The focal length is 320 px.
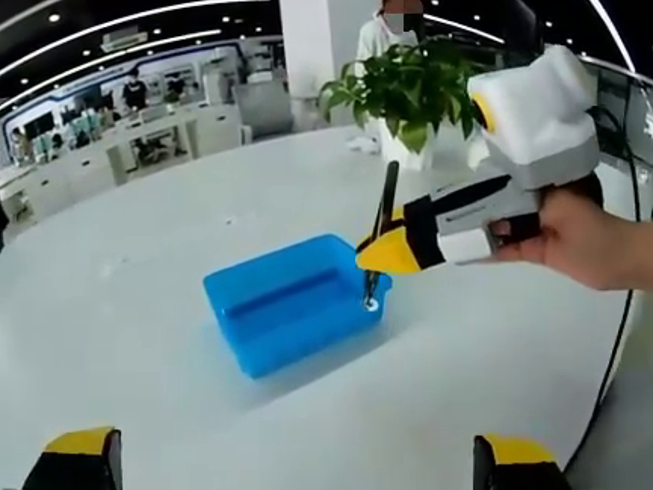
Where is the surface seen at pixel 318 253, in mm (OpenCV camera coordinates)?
(-10, 10, 398)

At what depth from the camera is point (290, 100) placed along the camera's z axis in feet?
7.908

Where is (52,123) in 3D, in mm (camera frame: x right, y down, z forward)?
(-3688, -1847, 2955)

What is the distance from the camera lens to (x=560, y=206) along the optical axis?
5.95 inches

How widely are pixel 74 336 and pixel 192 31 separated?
5270 millimetres

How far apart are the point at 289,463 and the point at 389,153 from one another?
2.383 ft

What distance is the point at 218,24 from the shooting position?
3.997 meters

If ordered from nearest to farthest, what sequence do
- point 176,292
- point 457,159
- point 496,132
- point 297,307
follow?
point 496,132 → point 297,307 → point 176,292 → point 457,159

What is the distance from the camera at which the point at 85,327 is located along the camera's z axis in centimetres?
33.9

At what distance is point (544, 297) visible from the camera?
0.355 metres

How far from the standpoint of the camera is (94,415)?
22.8 centimetres

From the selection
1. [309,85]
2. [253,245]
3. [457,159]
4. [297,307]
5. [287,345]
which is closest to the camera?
[287,345]

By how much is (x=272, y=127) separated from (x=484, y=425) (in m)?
2.464

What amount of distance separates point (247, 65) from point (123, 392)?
5346 millimetres

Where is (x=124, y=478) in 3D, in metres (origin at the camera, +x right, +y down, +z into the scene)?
(-0.172, 0.198, 0.178)

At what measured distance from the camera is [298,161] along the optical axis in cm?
85.8

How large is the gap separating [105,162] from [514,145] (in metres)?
2.547

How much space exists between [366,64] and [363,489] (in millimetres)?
762

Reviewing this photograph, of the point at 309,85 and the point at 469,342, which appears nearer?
the point at 469,342

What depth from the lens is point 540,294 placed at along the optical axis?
0.361m

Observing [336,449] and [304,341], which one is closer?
[336,449]

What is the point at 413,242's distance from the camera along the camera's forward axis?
0.199 metres
